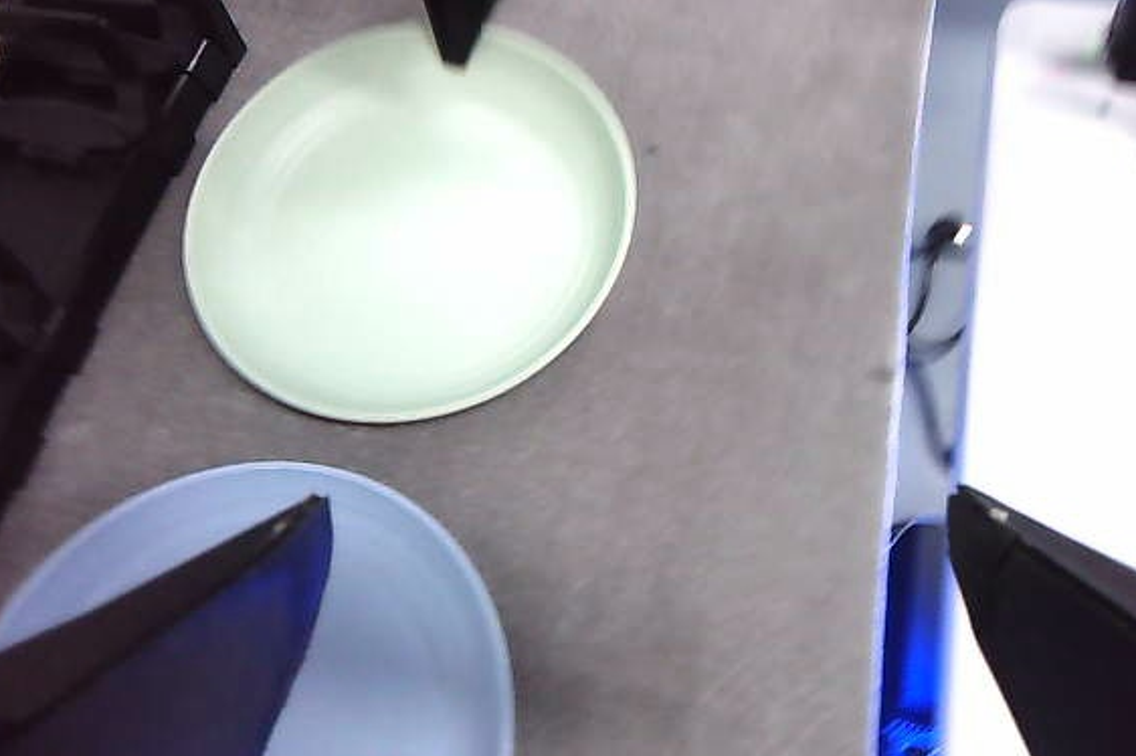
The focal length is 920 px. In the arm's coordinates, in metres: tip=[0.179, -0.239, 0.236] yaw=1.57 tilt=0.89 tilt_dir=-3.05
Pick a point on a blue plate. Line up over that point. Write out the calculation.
Blue plate: pixel (395, 728)
Spot straight below the gripper: (715, 735)
Error right in the image ≈ -0.116 m
Error up in the image ≈ 0.004 m
Image right, in the arm's axes = (cos(yaw), sin(yaw)) = (cos(1.57), sin(1.57)) = (0.001, 1.000)
Image up, in the arm's axes = (-sin(yaw), cos(yaw)) = (-1.000, 0.001)
Move = error right * image right + error up * image up = -0.116 * (0.001, 1.000) + 0.004 * (-1.000, 0.001) = (-0.004, -0.116) m
Target = tip + move = (0.179, -0.239) + (-0.004, -0.116) = (0.175, -0.355) m
Distance to move = sqrt((-0.004)^2 + (-0.116)^2) = 0.116 m
Lined up already (within 0.02 m)? 0.116 >= 0.02, so no
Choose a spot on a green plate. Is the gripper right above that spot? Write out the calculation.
Green plate: pixel (409, 225)
Spot straight below the gripper: (715, 735)
Error right in the image ≈ -0.136 m
Error up in the image ≈ 0.227 m
Image right, in the arm's axes = (cos(yaw), sin(yaw)) = (cos(1.57), sin(1.57)) = (0.001, 1.000)
Image up, in the arm's axes = (-sin(yaw), cos(yaw)) = (-1.000, 0.001)
Move = error right * image right + error up * image up = -0.136 * (0.001, 1.000) + 0.227 * (-1.000, 0.001) = (-0.227, -0.136) m
Target = tip + move = (0.179, -0.239) + (-0.227, -0.136) = (-0.048, -0.375) m
Distance to move = sqrt((-0.227)^2 + (-0.136)^2) = 0.265 m
Lined up (within 0.02 m)? 0.265 >= 0.02, so no
